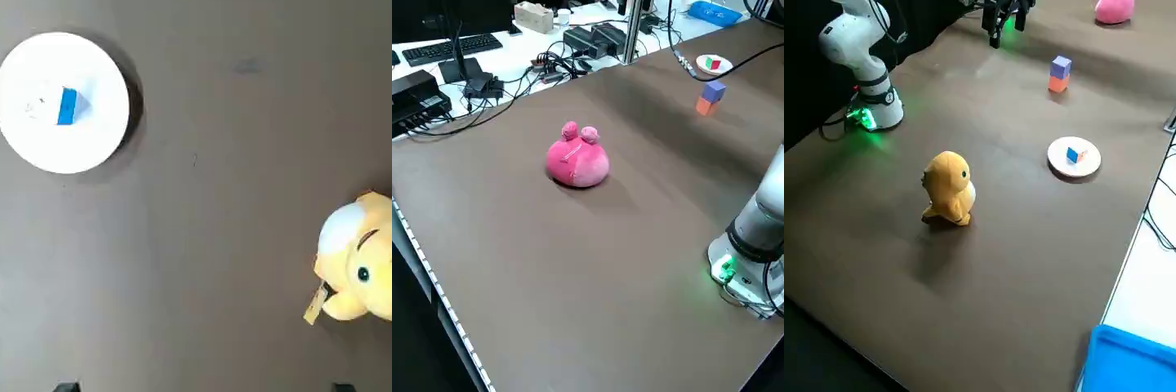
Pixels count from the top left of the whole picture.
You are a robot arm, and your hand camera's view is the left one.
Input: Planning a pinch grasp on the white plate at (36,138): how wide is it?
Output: Just about 19.2 centimeters.
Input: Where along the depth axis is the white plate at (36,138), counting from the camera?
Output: I'd say 58.6 centimeters.
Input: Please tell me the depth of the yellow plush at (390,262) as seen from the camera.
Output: 40.8 centimeters or so.
